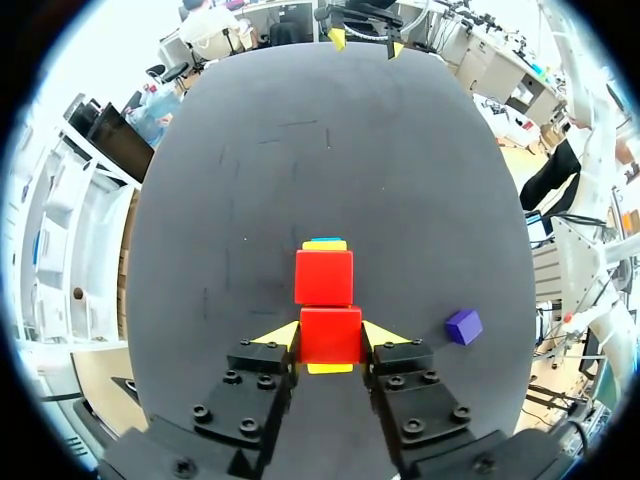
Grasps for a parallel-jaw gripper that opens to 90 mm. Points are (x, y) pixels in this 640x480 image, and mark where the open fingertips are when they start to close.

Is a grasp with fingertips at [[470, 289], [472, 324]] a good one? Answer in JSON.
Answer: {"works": false, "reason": "finger_hits_object"}

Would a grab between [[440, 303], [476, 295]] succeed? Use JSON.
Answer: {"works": false, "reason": "misses"}

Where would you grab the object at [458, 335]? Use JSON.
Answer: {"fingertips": [[449, 347], [471, 306]]}

